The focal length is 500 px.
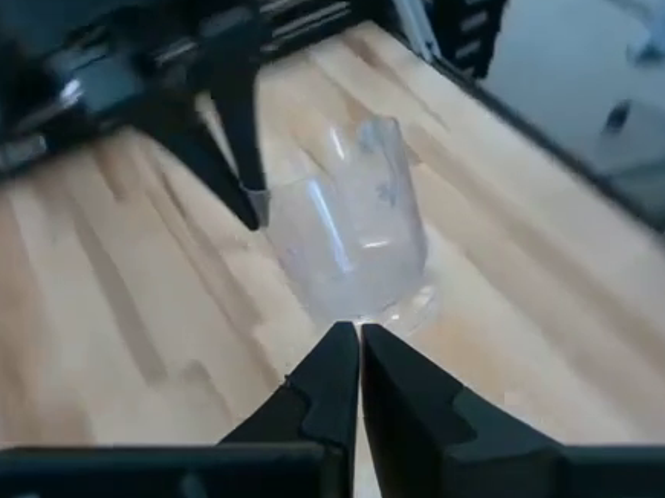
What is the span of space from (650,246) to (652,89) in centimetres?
163.6

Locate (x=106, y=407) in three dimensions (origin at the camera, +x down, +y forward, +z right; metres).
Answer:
(0.115, 0.351, -0.165)

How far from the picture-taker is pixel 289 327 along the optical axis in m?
0.38

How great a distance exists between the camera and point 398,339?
96 mm

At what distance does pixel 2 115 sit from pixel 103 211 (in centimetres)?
28.6

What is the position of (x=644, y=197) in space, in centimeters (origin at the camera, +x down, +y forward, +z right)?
(-4.4, 43.8, 27.0)

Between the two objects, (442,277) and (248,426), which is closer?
(248,426)

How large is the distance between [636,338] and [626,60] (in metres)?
1.84

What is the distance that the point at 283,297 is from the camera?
39.8cm

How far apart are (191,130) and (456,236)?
0.28m

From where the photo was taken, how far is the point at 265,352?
37.2 centimetres

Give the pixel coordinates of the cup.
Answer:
(347, 231)

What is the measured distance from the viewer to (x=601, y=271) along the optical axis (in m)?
0.40

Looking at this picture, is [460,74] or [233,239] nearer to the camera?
[233,239]

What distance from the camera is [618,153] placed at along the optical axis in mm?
1576

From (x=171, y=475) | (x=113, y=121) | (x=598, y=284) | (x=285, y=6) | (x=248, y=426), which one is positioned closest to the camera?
(x=171, y=475)

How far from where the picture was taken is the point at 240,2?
0.18 meters

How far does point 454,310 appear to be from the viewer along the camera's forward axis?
0.39 m
